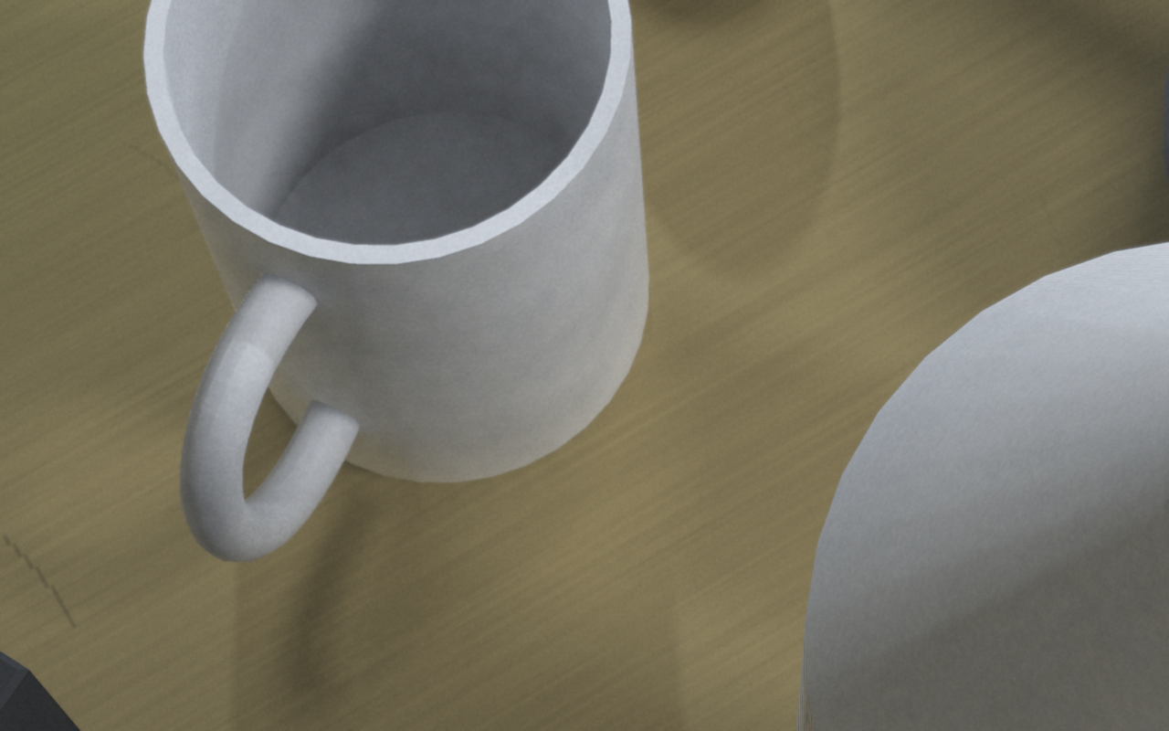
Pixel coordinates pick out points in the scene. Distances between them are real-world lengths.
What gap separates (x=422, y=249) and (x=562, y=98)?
10.0 cm

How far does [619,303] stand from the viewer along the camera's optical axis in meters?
0.526

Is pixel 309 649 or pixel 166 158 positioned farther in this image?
pixel 166 158

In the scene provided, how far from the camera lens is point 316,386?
52.0cm

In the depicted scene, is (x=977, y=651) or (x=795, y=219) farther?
(x=795, y=219)

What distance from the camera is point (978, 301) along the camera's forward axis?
0.561 metres

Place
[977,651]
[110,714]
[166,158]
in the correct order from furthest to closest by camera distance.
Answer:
[166,158]
[110,714]
[977,651]

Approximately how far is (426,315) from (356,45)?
84 mm

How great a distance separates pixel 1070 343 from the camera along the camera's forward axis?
28.2 cm

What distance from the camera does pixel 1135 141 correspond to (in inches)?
22.48

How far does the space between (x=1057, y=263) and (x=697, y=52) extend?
80 millimetres

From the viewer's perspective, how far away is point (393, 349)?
0.490 meters

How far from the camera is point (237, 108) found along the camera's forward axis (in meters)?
0.525

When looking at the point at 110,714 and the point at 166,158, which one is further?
the point at 166,158

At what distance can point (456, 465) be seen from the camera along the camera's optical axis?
0.545 meters

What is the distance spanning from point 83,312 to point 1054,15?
7.58 inches

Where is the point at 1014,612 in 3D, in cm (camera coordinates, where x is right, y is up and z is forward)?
(3.8, -2.2, 26.8)

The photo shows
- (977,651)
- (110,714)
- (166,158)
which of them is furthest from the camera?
(166,158)

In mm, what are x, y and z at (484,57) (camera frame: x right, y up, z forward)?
(-18, 56, 551)

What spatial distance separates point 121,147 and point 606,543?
4.82 inches

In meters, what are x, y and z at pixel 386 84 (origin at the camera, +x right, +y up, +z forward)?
(-0.036, 0.052, 0.561)

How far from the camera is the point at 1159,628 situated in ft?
0.825

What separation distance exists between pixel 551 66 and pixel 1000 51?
94 millimetres
